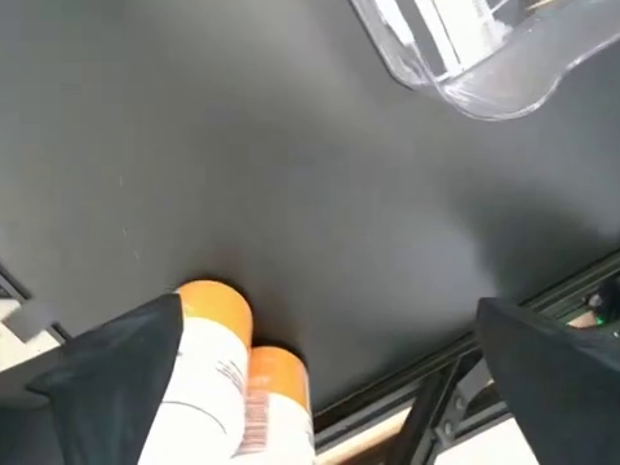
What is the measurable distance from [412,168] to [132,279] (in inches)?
8.31

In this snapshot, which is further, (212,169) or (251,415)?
(212,169)

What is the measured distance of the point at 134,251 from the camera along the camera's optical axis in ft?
0.949

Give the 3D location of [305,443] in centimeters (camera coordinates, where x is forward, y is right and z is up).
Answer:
(25.3, -0.3, -12.8)

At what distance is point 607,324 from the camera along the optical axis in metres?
0.294

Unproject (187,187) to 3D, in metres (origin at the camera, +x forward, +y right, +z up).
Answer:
(0.277, -0.082, 0.030)

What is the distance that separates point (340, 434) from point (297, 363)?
0.253ft

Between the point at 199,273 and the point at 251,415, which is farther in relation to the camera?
the point at 199,273

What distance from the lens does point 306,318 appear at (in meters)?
0.314

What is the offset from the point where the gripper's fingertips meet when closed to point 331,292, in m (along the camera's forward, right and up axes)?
(0.199, 0.010, -0.025)

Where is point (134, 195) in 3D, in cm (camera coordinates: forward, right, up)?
(27.6, -11.8, 2.5)

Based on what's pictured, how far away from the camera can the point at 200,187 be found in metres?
0.278

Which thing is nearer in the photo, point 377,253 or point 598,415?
point 598,415

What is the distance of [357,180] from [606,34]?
0.172 meters

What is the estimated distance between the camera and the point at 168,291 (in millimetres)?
301

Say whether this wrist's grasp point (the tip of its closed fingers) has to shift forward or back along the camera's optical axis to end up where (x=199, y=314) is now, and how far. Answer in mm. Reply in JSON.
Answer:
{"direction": "forward", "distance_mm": 146}

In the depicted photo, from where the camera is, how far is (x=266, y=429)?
0.239m

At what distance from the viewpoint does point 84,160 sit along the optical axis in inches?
10.51

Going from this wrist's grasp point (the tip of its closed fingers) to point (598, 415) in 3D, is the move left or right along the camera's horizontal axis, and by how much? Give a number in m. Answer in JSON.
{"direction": "right", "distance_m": 0.043}

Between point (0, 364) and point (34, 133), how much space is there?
52.69 inches

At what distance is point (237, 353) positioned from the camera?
9.68 inches

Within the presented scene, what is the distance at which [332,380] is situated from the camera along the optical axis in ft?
1.096

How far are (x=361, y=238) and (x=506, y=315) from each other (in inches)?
7.93

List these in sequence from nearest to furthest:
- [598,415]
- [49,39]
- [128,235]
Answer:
1. [598,415]
2. [49,39]
3. [128,235]

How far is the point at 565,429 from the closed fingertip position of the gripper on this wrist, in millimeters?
55

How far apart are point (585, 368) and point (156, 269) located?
10.68 inches

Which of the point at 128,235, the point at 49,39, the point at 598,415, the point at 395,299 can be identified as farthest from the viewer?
the point at 395,299
